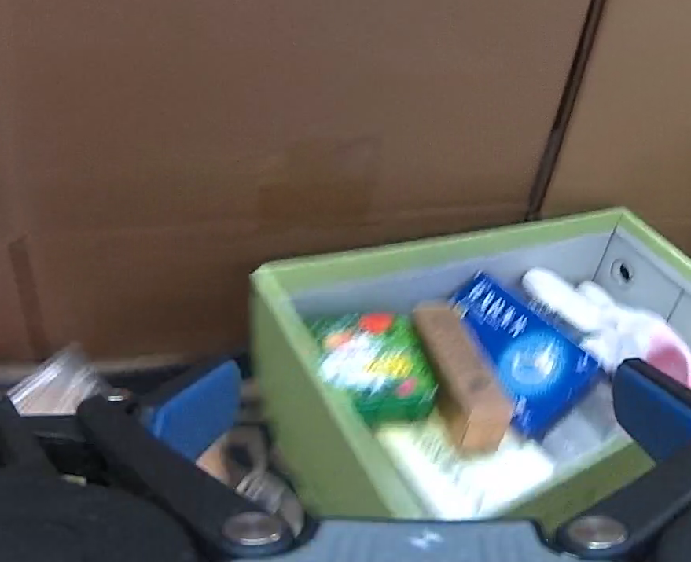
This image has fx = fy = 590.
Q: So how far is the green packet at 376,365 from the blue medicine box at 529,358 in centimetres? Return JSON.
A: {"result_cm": 8.3}
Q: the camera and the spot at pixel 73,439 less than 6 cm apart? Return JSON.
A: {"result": false}
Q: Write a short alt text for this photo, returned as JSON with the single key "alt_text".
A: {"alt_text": "A gripper with blue pads in front of an open green box holding small packages, with brown cardboard behind"}
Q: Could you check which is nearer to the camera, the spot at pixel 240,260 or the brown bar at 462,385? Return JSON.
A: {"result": "brown bar at 462,385"}
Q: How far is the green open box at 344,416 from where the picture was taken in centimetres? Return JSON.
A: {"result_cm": 22.9}
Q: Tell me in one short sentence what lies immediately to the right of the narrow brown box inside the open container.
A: It is a dark blue box with white lettering and a light blue round design.
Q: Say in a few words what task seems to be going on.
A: Picking or placing items in a box
